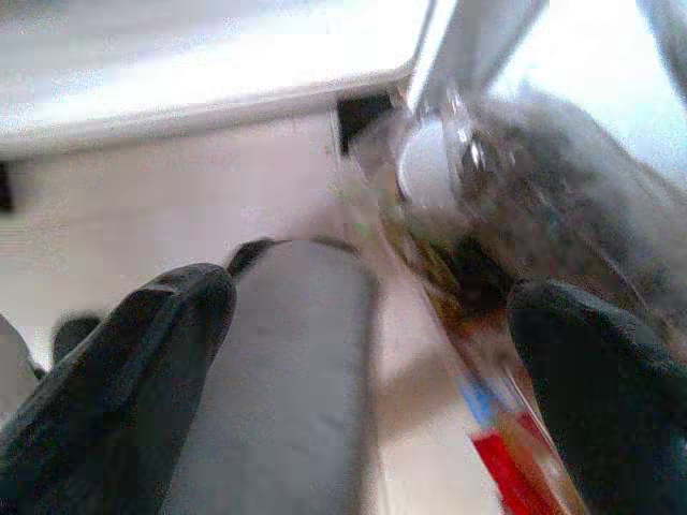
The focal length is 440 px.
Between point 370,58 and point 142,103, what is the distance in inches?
9.76

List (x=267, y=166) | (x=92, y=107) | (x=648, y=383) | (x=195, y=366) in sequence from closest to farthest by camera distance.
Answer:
1. (x=648, y=383)
2. (x=195, y=366)
3. (x=92, y=107)
4. (x=267, y=166)

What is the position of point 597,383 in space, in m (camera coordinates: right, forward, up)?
(0.042, 0.072, -0.022)

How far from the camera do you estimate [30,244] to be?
54.2 centimetres

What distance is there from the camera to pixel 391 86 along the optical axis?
0.458 metres

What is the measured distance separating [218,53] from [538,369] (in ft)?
1.474

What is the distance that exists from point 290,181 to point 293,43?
0.166 meters

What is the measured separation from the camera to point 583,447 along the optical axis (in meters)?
0.076

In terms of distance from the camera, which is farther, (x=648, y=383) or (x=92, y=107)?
(x=92, y=107)

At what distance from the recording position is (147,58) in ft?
1.439

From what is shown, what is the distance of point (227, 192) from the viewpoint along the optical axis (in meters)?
0.548

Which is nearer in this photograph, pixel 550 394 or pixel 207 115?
pixel 550 394

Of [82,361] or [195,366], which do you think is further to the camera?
[195,366]

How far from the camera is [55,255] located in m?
0.543

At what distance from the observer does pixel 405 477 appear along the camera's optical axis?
556 millimetres

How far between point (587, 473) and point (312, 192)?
0.496 meters

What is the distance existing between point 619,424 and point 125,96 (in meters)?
0.498

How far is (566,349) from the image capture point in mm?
80

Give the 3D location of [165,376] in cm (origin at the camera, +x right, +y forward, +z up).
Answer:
(-2.8, 6.9, -2.0)

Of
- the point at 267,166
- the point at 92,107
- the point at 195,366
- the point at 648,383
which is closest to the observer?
the point at 648,383

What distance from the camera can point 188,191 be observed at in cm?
54.6

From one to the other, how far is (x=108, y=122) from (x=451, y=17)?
0.426m

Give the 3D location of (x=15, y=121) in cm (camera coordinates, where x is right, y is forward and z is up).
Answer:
(-34.3, 45.2, 13.6)
